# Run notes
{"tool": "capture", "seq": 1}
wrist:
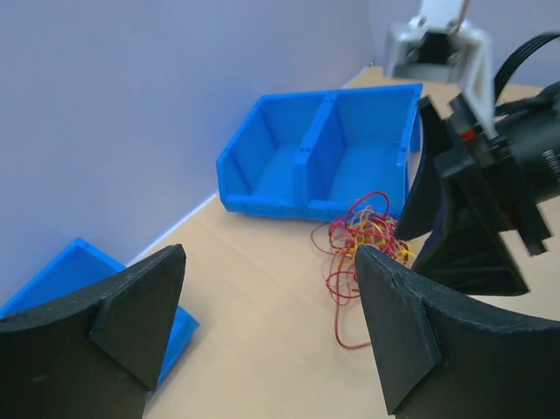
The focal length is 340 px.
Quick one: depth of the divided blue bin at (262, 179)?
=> 0.679m
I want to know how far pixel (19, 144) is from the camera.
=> 0.451m
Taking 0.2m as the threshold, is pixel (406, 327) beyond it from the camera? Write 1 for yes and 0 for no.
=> 0
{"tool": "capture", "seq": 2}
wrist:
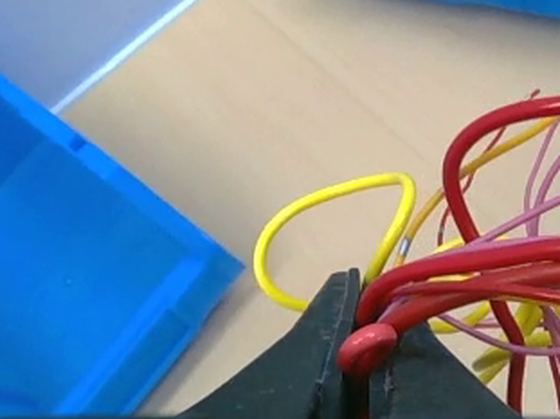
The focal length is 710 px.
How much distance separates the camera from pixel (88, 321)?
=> 0.455m
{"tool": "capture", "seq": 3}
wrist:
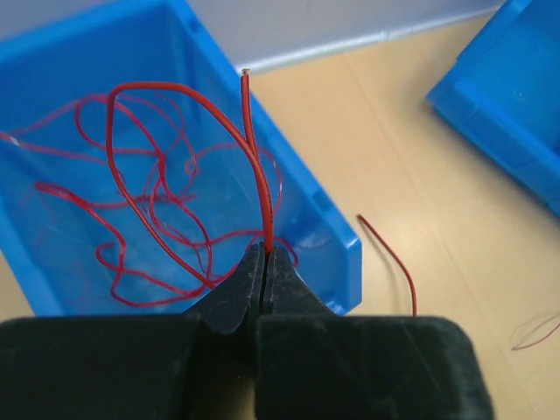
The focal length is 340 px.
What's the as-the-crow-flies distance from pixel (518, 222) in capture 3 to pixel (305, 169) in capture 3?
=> 0.264m
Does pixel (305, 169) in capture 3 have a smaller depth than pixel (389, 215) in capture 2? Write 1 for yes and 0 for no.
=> 1
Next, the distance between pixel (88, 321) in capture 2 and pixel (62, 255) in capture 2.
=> 0.055m
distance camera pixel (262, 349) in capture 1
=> 0.445m
